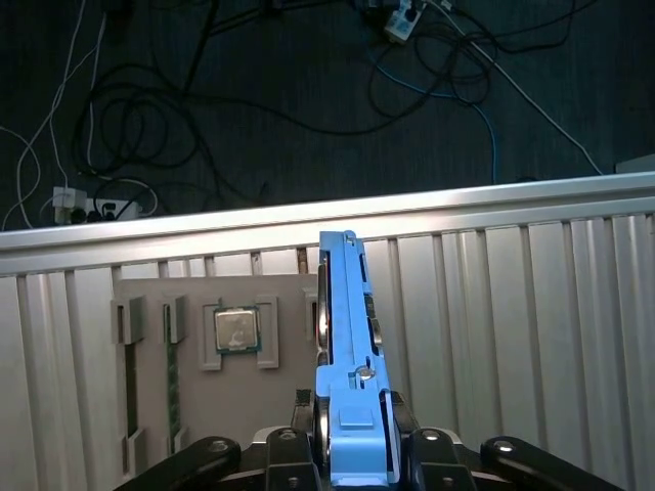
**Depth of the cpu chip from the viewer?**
Maybe 0.330 meters.

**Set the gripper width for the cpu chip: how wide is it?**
Around 0.035 meters, I'd say.

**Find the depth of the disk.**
About 0.155 meters.

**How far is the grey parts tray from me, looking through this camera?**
It's 0.341 meters away.

